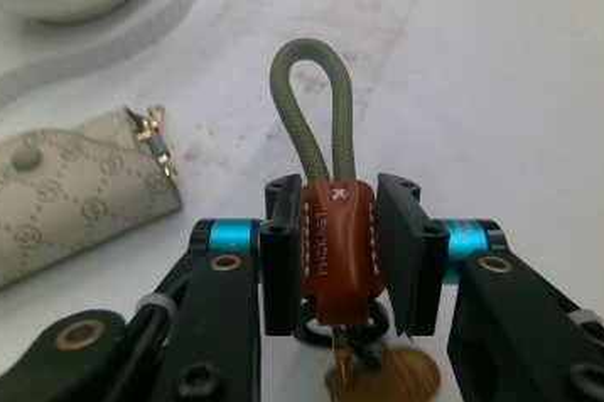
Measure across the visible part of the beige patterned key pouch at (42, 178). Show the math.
Physical span ≈ 5.3 cm
Edge pixels: (23, 133), (75, 253)
Span in pixels = √((75 - 23)² + (253 - 133)²) = 131 px
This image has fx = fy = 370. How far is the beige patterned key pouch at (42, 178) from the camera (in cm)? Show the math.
Depth = focal length × physical span / span in pixels = 370 × 5.3 / 131 = 15.0 cm
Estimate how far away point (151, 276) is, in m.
0.148
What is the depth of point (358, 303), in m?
0.094
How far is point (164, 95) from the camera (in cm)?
20.7
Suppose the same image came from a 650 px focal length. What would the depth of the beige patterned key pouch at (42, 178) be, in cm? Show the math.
Depth = focal length × physical span / span in pixels = 650 × 5.3 / 131 = 26.3 cm
